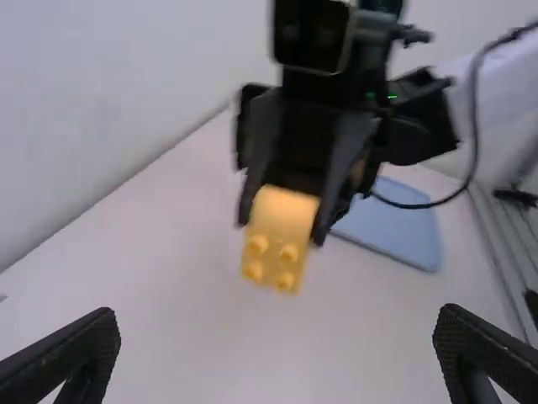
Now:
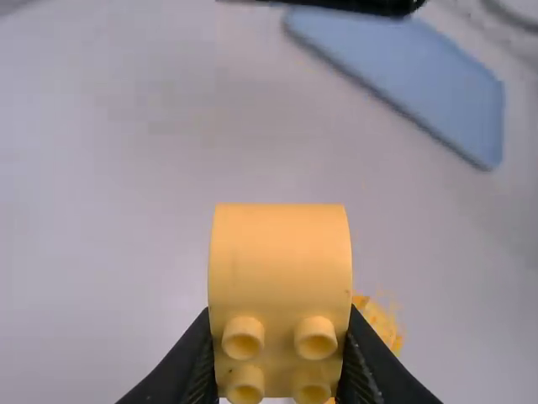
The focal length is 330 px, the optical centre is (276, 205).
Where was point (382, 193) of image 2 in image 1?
[352, 311]
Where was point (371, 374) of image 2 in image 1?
on the gripper
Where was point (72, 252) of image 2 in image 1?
out of view
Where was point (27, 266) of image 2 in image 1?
out of view
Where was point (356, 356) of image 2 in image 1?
on the gripper
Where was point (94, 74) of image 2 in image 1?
[110, 267]
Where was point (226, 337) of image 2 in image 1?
moved
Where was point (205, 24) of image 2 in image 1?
[188, 206]
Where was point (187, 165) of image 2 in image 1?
[190, 326]
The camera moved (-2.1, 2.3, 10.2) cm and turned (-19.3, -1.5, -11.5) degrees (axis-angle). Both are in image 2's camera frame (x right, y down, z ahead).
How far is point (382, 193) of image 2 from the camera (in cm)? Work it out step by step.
Match in image 1: (352, 311)
Lens distortion: small
Without the rotation = (352, 311) rotated by (19.3, 1.5, 11.5) degrees = (346, 210)
Disparity in x = 346 - 382 = -36 px
Pixels from centre = 346 - 276 = 70 px
Depth = (focal length * move right - pixels from centre * move ahead) / disparity = (330 * (-2.1) - 70 * 10.2) / (-36) = (-693 - 714) / (-36) = -1407 / (-36) = 39.1 cm
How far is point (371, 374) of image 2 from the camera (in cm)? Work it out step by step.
Match in image 1: it moves with the camera, so can't triangulate
Estimated depth ~ 5.9 cm
